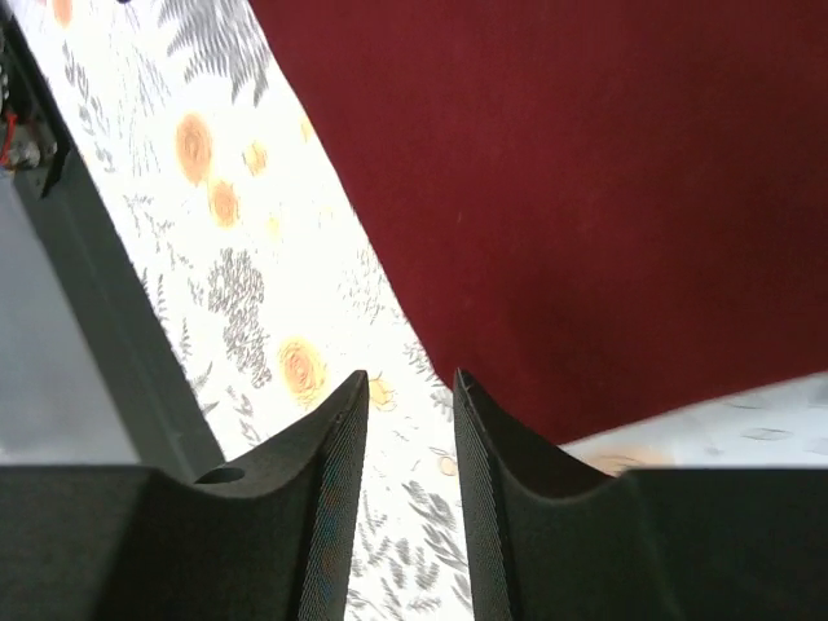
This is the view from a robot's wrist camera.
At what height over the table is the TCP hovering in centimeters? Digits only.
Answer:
6.6
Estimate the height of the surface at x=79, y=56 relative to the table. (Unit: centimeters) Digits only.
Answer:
0.0
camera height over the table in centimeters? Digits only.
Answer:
18.1
